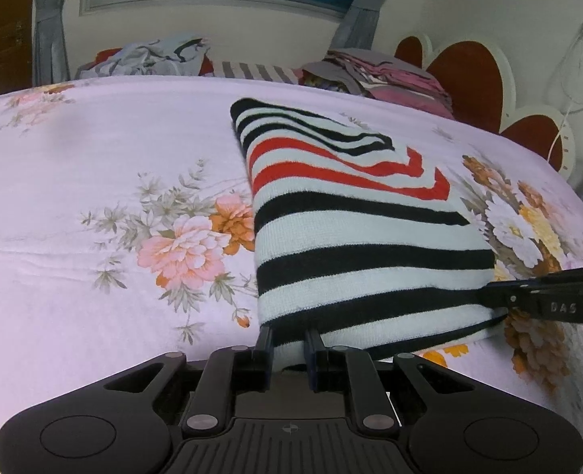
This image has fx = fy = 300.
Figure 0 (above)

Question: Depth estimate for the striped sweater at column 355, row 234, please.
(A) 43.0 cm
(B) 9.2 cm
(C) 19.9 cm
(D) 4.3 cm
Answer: (C)

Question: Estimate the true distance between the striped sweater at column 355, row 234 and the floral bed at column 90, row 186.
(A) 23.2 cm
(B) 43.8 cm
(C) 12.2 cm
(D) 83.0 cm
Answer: (A)

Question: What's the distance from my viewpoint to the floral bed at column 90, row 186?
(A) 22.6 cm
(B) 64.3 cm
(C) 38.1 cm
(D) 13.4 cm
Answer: (A)

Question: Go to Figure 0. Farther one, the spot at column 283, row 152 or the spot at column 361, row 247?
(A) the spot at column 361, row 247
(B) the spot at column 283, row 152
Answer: (B)

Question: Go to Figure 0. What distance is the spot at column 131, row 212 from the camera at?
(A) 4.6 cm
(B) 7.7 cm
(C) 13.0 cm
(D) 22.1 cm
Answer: (D)

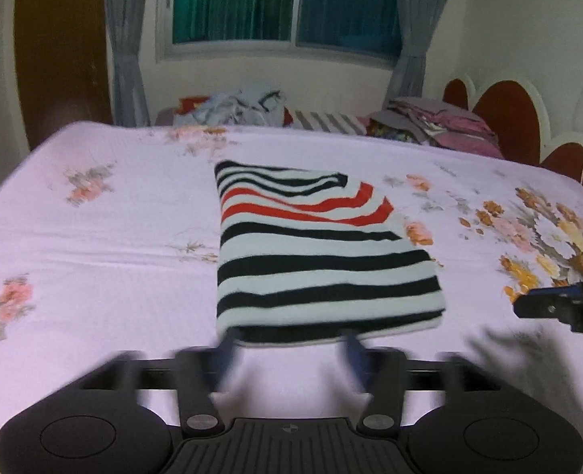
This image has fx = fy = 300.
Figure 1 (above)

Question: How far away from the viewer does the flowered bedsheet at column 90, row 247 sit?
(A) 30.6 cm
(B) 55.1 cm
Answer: (A)

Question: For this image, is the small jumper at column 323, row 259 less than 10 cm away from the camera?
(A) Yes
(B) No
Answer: (B)

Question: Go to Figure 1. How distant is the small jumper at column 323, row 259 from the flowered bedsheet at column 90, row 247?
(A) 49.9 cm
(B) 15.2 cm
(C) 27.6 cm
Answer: (C)

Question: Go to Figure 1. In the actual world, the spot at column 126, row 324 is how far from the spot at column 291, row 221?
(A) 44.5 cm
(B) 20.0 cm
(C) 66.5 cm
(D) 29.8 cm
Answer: (B)

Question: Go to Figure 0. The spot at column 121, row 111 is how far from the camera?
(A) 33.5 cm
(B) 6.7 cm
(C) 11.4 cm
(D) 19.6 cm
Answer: (A)

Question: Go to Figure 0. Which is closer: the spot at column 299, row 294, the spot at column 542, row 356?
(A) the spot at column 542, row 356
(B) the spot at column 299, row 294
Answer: (B)

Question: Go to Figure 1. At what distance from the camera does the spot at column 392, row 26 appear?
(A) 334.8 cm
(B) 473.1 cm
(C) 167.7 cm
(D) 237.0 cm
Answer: (C)

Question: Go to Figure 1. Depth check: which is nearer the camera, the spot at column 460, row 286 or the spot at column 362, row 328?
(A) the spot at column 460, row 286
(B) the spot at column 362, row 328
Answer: (B)

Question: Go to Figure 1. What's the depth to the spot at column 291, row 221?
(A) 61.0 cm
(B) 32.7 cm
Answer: (B)

